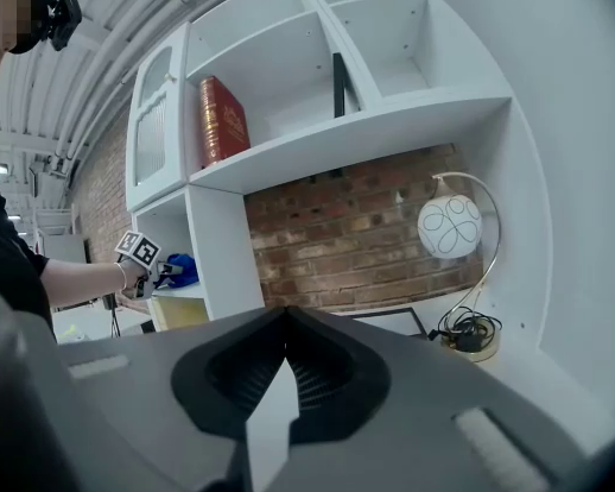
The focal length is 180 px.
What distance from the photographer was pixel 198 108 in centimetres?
34.7

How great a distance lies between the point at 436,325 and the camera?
426 millimetres

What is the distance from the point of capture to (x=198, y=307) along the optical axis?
1.816 feet

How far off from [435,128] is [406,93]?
148 millimetres

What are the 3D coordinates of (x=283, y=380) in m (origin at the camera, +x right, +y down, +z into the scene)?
(-0.053, 0.337, 0.401)

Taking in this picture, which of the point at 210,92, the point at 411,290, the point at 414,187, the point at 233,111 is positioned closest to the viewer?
the point at 210,92

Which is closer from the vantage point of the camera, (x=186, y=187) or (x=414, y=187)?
(x=186, y=187)

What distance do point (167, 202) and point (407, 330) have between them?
0.67m

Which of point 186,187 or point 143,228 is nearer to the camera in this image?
point 186,187

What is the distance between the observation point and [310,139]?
0.28 metres

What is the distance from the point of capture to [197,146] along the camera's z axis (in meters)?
0.35

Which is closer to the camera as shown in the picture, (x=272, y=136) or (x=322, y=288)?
(x=272, y=136)

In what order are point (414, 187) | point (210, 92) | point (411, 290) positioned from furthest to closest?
point (411, 290), point (414, 187), point (210, 92)

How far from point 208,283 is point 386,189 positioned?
1.827 feet

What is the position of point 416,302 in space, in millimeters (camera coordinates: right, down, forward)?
(322, 172, 499)

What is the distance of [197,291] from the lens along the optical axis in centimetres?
37.5

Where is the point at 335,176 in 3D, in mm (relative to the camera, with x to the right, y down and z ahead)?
(94, -223, 554)

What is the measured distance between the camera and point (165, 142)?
0.32 m

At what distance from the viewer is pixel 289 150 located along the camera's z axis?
0.30 meters

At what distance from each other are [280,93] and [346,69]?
33.7cm

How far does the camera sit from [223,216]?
0.45 m

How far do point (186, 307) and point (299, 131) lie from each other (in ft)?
1.98

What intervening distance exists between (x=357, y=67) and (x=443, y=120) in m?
0.20
